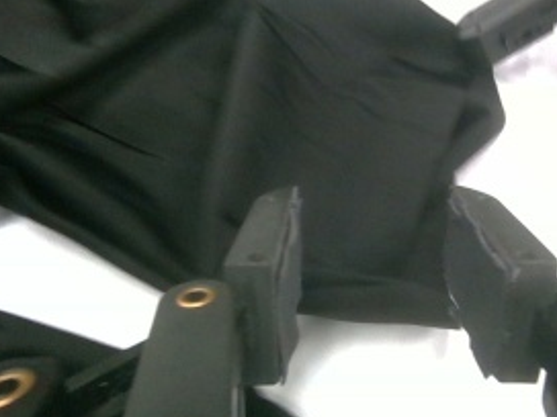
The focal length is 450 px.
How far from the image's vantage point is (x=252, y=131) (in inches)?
6.68

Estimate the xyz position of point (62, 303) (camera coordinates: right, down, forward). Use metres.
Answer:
(-0.064, 0.028, 0.141)

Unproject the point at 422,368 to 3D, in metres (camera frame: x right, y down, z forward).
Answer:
(0.046, 0.051, 0.137)

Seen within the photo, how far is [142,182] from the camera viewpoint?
0.152 meters

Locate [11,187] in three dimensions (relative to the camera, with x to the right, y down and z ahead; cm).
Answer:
(-8.7, -0.7, 15.5)

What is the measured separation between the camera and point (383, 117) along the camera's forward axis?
185mm

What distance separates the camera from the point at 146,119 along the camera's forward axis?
0.170 meters

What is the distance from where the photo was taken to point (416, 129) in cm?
18.5

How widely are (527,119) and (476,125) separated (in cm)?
3.3

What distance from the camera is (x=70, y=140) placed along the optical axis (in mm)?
163

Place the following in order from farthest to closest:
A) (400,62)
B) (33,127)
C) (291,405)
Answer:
(400,62), (33,127), (291,405)

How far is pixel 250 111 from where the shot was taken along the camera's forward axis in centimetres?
17.4

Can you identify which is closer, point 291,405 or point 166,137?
point 291,405

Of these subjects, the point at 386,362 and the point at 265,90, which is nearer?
the point at 386,362

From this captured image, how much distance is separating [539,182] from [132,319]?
170 mm

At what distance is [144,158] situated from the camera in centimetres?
16.0

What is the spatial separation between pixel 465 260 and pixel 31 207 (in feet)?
0.444

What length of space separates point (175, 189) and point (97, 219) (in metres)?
0.026

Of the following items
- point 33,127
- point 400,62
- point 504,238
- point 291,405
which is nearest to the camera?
point 504,238

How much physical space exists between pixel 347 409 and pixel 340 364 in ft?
0.042

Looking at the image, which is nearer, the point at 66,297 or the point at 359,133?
the point at 66,297

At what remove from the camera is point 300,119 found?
0.179 metres

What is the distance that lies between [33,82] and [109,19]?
0.153 feet
